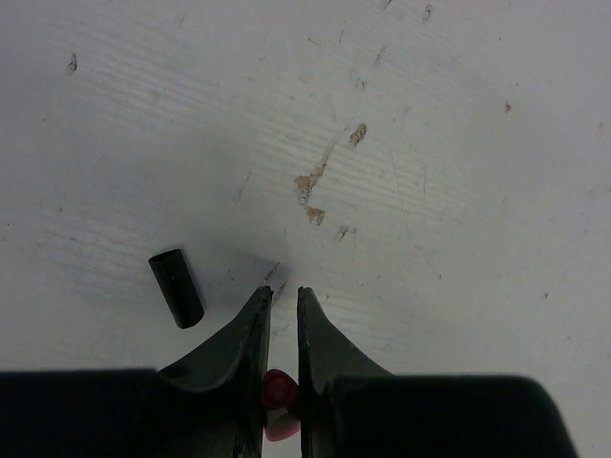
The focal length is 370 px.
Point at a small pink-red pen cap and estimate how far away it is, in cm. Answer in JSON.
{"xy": [276, 399], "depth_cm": 9.9}
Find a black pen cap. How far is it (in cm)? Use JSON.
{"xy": [176, 287], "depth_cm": 14.7}
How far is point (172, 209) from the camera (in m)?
0.14
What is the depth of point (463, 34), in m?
0.15
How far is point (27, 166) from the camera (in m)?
0.13
